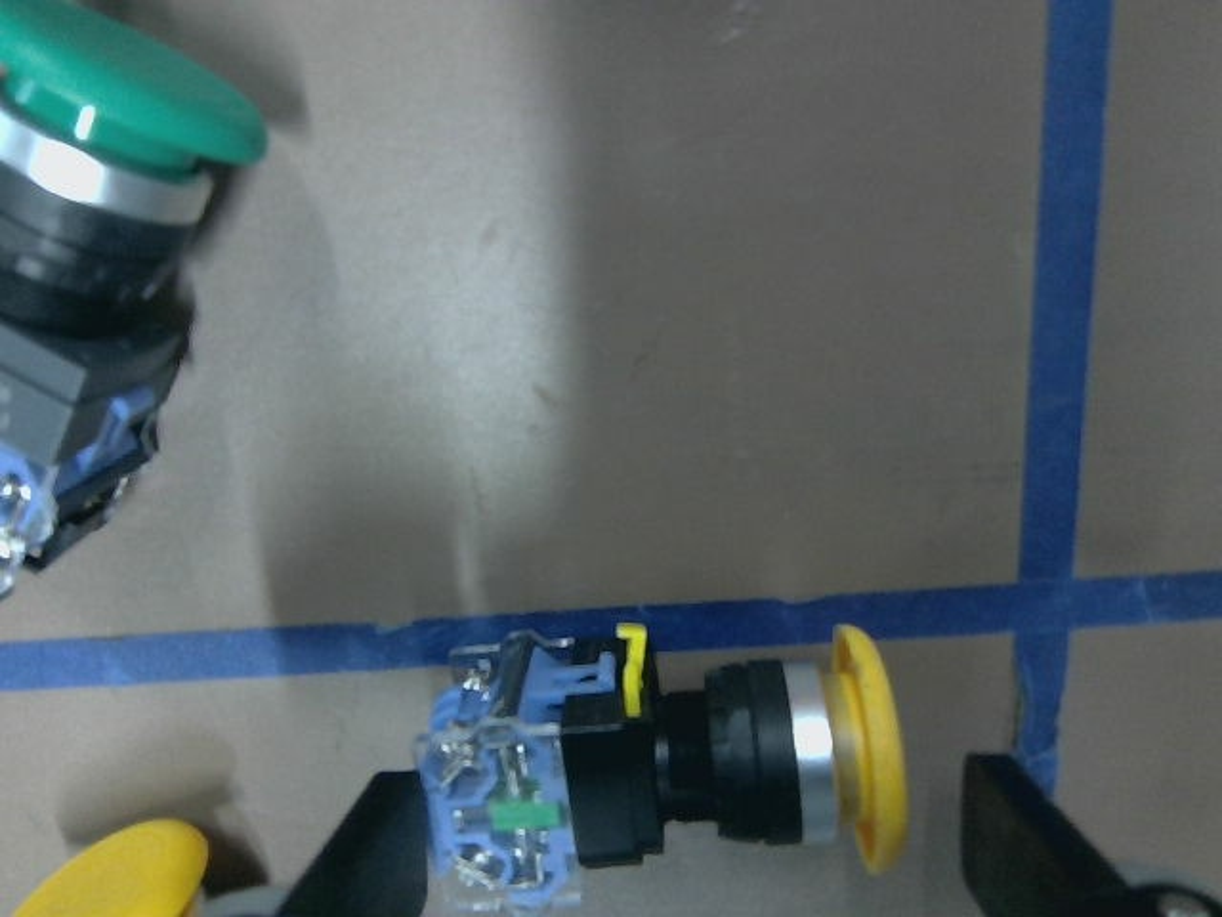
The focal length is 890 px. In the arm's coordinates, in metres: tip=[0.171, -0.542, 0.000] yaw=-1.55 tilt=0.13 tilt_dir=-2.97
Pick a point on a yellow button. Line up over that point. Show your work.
Yellow button: at (669, 774)
Going straight down, the gripper lands at: (679, 747)
Error right in the image: about -0.004 m
Error up in the image: about 0.014 m (measured parallel to the ground, though from here the point appears below the landing spot)
Image right, in the arm's axes = (cos(yaw), sin(yaw)) = (cos(-1.55), sin(-1.55)) = (0.021, -1.000)
Image up, in the arm's axes = (-sin(yaw), cos(yaw)) = (1.000, 0.021)
Move = error right * image right + error up * image up = -0.004 * (0.021, -1.000) + 0.014 * (1.000, 0.021) = (0.014, 0.004) m
Goal = tip + move = (0.171, -0.542) + (0.014, 0.004) = (0.185, -0.538) m
Distance to move = sqrt(0.014^2 + 0.004^2) = 0.015 m
Lined up before moving (within 0.02 m)? 0.015 < 0.02, so yes
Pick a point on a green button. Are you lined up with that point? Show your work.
Green button: at (94, 134)
Going straight down, the gripper lands at: (679, 747)
Error right in the image: about -0.075 m
Error up in the image: about 0.109 m
Image right, in the arm's axes = (cos(yaw), sin(yaw)) = (cos(-1.55), sin(-1.55)) = (0.021, -1.000)
Image up, in the arm's axes = (-sin(yaw), cos(yaw)) = (1.000, 0.021)
Move = error right * image right + error up * image up = -0.075 * (0.021, -1.000) + 0.109 * (1.000, 0.021) = (0.107, 0.077) m
Goal = tip + move = (0.171, -0.542) + (0.107, 0.077) = (0.278, -0.465) m
Distance to move = sqrt(0.107^2 + 0.077^2) = 0.132 m
Lined up (within 0.02 m)? 0.132 >= 0.02, so no
